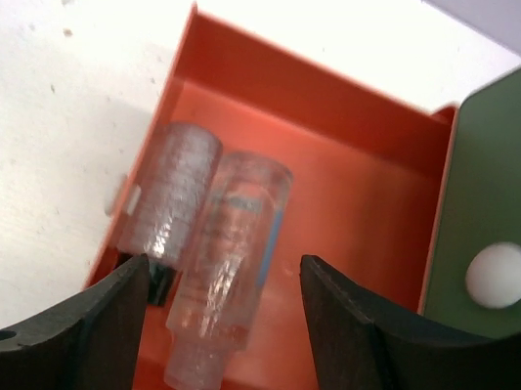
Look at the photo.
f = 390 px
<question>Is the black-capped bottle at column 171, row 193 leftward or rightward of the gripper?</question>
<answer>Left</answer>
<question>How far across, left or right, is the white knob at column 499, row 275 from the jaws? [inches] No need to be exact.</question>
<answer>Right 4in</answer>
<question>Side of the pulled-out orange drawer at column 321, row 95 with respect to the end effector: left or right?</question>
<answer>Right</answer>
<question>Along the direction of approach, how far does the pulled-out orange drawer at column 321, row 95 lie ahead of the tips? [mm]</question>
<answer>About 107mm</answer>
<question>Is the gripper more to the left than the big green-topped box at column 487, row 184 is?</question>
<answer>Yes</answer>
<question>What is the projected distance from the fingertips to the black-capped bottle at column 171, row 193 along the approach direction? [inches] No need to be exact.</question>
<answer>About 2in</answer>
